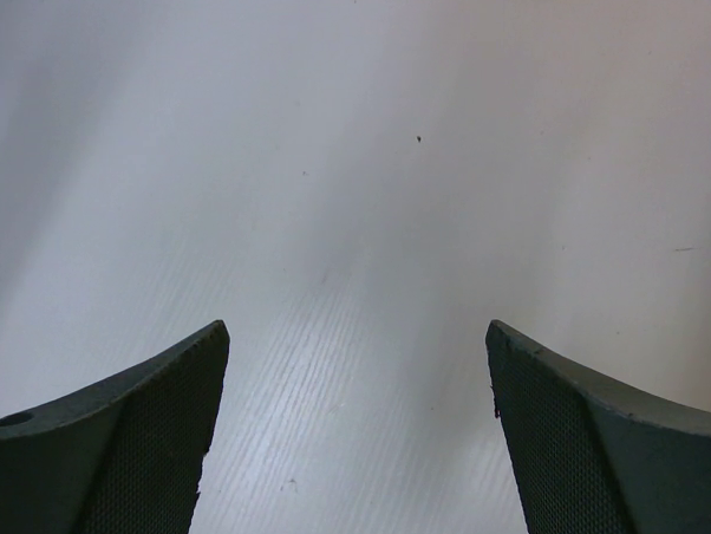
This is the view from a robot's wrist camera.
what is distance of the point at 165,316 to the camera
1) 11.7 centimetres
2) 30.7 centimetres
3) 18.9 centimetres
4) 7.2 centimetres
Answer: 2)
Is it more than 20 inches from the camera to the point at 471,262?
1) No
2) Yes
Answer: 1)
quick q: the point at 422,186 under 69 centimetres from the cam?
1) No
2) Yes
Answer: 2)
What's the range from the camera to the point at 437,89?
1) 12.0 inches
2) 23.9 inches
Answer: 1)
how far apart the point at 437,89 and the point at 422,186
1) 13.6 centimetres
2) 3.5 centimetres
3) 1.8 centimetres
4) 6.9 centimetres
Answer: 4)
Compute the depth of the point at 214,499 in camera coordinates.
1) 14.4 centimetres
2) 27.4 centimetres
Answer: 2)
